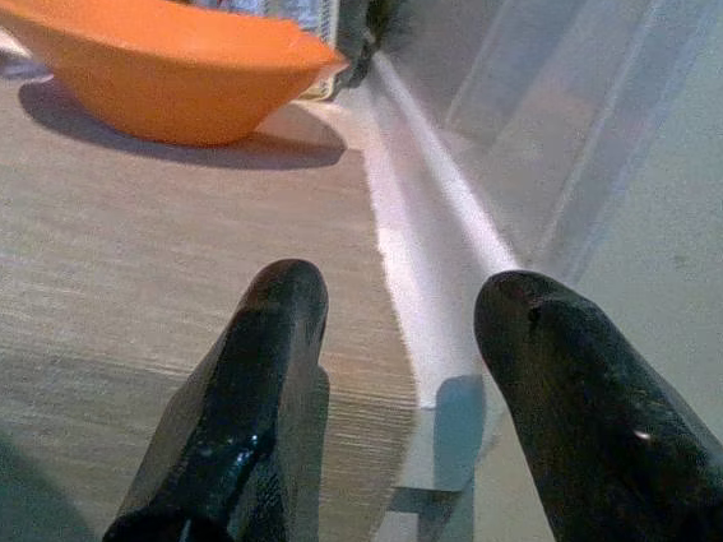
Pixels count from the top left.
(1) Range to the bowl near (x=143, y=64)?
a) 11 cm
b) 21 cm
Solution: b
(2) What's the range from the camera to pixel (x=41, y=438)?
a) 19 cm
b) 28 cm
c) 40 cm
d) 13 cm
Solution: d
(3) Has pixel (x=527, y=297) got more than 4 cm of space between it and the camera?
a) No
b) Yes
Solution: b
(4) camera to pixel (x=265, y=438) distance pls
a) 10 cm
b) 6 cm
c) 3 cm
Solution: b
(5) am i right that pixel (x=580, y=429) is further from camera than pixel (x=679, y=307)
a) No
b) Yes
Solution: a
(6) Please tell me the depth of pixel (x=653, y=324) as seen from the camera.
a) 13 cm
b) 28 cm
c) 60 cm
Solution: a
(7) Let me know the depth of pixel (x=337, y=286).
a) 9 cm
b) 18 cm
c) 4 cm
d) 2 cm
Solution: b
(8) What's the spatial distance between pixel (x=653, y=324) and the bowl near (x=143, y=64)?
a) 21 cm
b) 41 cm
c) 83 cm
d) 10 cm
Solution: a
